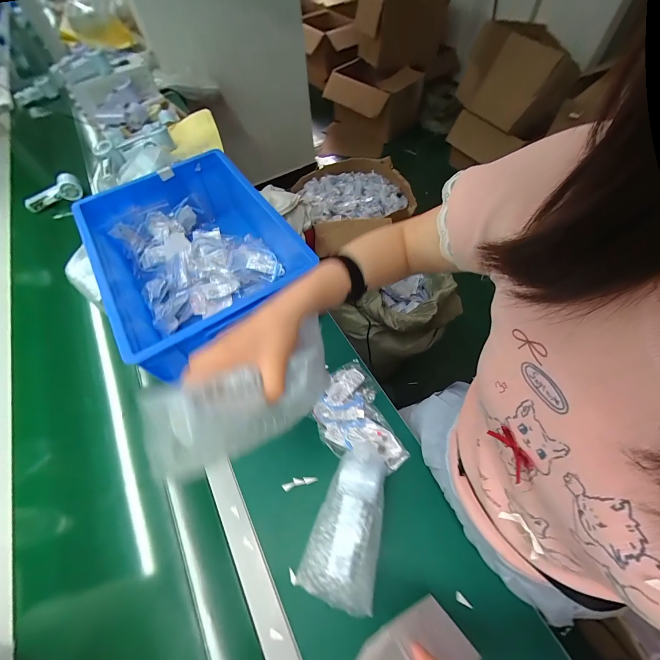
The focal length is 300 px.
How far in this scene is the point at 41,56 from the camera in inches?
66.86

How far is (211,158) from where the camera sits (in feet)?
2.33

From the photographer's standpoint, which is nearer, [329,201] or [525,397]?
[525,397]

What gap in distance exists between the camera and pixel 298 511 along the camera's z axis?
52.1 centimetres

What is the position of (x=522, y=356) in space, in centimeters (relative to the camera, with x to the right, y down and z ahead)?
(13.9, 1.9, 21.9)

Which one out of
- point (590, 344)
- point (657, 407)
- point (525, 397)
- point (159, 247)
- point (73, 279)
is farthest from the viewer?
point (159, 247)

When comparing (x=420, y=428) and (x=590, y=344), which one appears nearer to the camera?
(x=590, y=344)

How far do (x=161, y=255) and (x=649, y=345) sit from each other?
864 millimetres

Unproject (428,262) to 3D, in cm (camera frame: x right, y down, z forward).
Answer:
(12.3, -8.5, 38.0)

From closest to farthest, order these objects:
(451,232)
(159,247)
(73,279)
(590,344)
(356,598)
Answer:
(590,344), (451,232), (356,598), (73,279), (159,247)

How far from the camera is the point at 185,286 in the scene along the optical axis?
675mm

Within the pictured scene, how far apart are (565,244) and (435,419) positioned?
1.156ft

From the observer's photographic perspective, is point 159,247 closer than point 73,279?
No

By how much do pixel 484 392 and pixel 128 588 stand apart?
2.947 feet

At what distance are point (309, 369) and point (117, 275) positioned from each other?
0.55 metres

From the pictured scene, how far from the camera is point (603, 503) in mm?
184

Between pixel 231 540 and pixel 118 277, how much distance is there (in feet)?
1.80

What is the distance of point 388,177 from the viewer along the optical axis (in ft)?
4.81

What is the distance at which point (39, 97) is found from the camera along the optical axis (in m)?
1.32

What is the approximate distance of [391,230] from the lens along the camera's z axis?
1.258 feet

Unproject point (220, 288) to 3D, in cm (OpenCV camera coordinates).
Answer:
(-24.9, -9.3, 68.8)

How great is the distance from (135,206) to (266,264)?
33.0 cm

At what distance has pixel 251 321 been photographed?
305 mm
